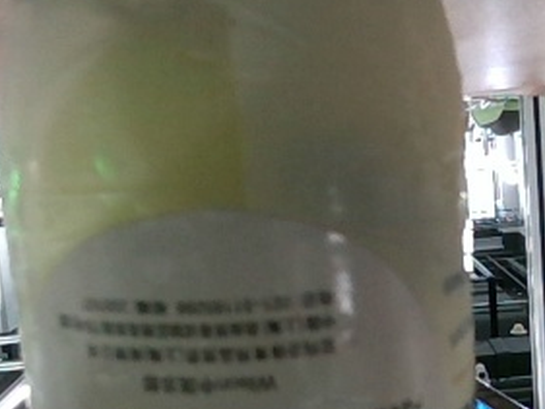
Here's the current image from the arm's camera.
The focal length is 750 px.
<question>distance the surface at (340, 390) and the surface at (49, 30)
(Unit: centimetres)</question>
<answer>5.5 cm</answer>
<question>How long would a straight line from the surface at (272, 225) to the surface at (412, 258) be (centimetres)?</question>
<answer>2.0 cm</answer>
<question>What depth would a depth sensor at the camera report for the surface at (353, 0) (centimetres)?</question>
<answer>8.7 cm</answer>
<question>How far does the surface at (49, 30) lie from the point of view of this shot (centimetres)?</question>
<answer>9.1 cm</answer>
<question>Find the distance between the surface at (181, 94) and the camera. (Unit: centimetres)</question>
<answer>8.5 cm</answer>
